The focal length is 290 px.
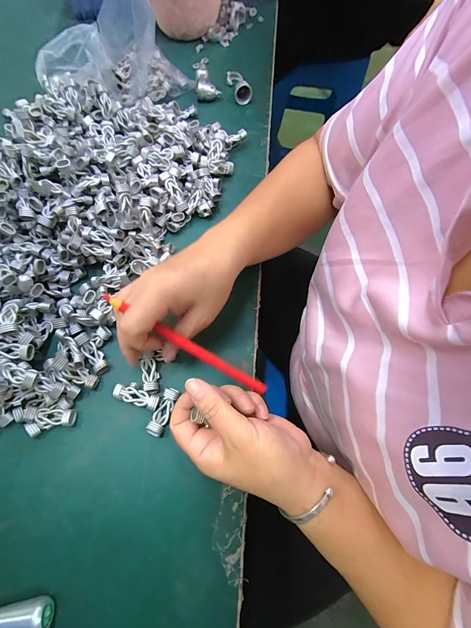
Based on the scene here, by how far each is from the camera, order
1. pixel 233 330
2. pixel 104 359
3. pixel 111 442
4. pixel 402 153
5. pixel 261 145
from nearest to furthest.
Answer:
1. pixel 402 153
2. pixel 111 442
3. pixel 104 359
4. pixel 233 330
5. pixel 261 145

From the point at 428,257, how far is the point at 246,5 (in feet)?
2.028

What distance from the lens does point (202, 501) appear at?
0.239m

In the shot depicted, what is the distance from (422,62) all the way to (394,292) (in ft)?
0.489

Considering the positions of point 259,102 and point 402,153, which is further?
point 259,102

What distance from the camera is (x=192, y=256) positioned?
0.812ft

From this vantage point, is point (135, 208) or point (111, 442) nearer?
point (111, 442)

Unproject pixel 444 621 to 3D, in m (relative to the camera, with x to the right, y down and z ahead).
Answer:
(0.131, 0.197, 0.185)

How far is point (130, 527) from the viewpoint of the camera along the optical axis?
22.3 centimetres

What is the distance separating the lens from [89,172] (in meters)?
0.334

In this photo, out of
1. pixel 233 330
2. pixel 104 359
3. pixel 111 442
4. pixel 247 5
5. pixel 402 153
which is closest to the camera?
pixel 402 153

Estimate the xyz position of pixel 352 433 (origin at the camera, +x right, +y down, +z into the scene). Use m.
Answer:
(0.086, 0.092, 0.223)

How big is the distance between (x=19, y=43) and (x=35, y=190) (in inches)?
18.52

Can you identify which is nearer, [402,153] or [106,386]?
[402,153]

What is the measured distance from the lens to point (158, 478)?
24.2cm

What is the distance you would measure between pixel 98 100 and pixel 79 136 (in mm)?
49

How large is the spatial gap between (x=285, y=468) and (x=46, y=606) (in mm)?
207

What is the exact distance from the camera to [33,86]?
0.508 metres

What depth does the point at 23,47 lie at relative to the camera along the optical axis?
1.747ft

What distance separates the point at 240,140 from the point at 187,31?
27.3 cm

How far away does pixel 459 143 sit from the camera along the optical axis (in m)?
0.192

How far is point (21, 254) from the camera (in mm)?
300

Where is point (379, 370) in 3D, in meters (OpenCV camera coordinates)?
(0.106, 0.044, 0.227)
